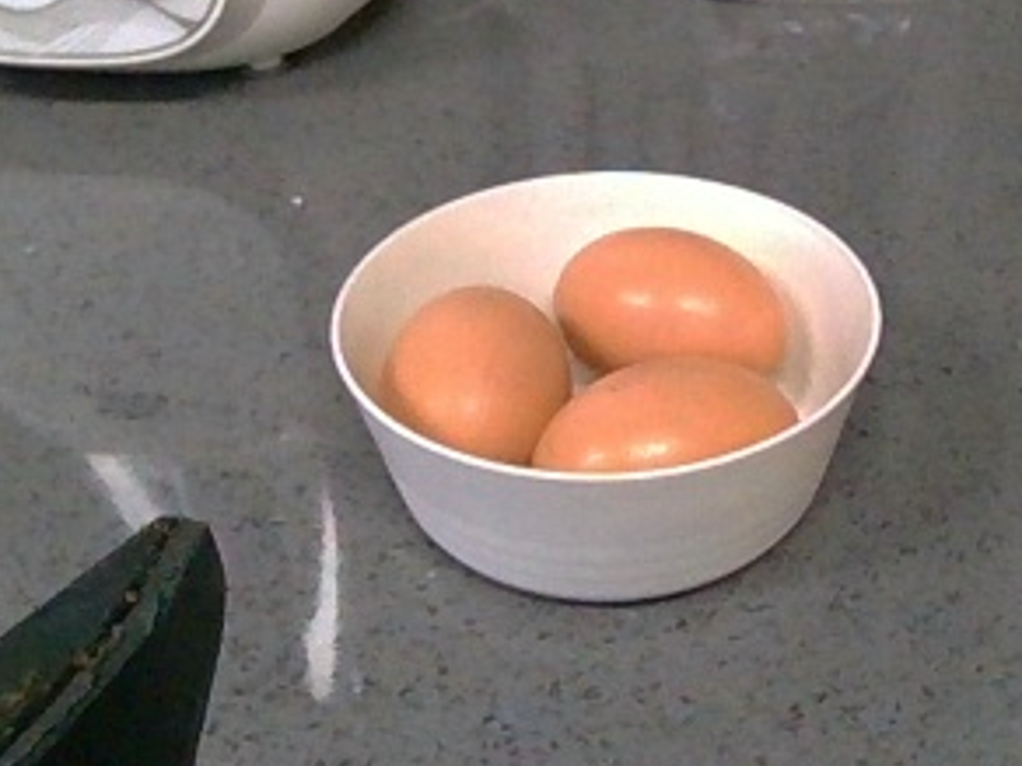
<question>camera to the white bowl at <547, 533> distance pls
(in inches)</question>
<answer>Roughly 10.6 in.</answer>
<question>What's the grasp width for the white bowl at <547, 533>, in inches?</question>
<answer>My estimate is 4.3 in.</answer>
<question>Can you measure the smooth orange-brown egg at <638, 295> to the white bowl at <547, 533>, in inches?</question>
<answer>Roughly 2.9 in.</answer>
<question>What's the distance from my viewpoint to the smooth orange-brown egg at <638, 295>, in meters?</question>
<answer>0.327 m.</answer>
